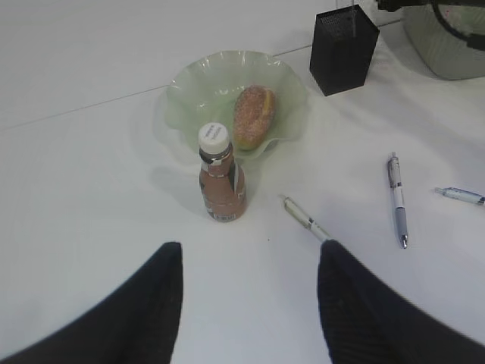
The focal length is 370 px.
[request] How wide is the bottle seen at (221, 183) from the gripper's point of view (millimeters)? Tell me briefly.
[reply] My estimate is 51 mm.
[request] If I'm looking through this camera, how far away is the pen seen at (307, 220) (millimeters)? Tell me briefly.
[reply] Roughly 500 mm.
[request] What depth would a depth sensor at the camera report for the bottle seen at (221, 183) (millimeters)? Tell me briefly.
[reply] 434 mm from the camera.
